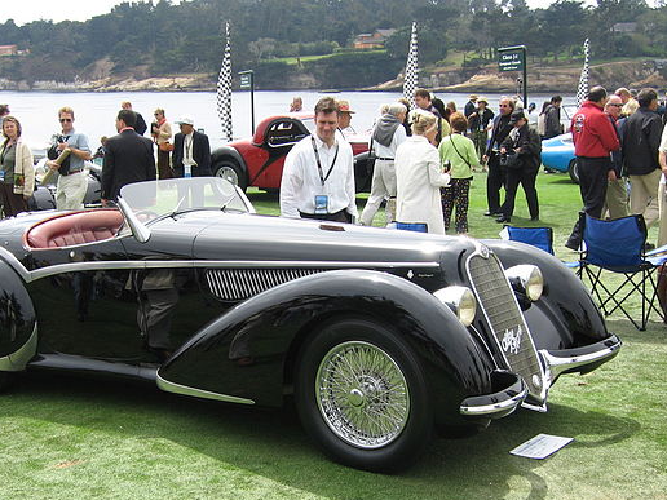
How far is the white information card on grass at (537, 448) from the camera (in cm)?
498.2
